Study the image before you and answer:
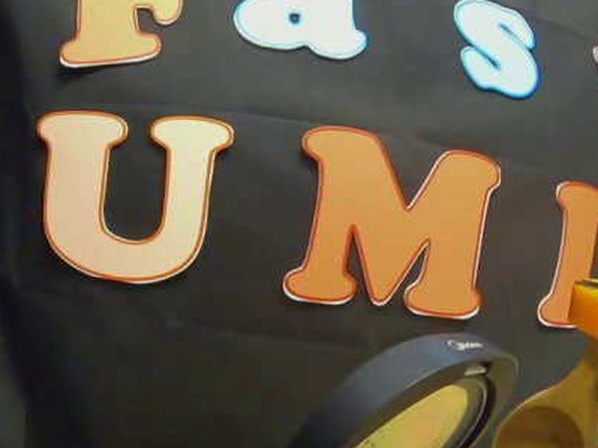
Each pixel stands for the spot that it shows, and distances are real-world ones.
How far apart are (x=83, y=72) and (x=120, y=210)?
0.968 ft

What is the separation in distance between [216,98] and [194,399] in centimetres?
59.8

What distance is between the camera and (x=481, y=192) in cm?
84.1

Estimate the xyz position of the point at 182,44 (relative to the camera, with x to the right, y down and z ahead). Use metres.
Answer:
(-0.179, -0.363, 0.783)

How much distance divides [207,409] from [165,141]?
53.9 cm

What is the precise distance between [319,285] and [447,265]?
0.239 metres

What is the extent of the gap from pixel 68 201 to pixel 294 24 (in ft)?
1.807

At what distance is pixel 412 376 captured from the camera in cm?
30.4

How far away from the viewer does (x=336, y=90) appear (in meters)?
0.818

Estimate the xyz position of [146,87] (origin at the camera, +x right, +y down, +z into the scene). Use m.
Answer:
(-0.244, -0.270, 0.767)

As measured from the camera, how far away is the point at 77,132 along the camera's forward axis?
0.744 meters

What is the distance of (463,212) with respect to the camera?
0.835 m

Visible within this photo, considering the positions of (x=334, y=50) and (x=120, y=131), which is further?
(x=334, y=50)

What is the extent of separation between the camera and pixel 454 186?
0.833 m

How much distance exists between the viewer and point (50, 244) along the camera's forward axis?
29.67 inches

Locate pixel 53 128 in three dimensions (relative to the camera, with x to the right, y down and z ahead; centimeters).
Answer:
(-41.2, -20.0, 73.9)

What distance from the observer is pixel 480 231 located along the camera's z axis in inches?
33.11

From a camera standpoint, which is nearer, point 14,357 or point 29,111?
point 29,111

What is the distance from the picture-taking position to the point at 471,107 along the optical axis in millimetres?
856

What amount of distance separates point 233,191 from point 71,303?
37.3 centimetres
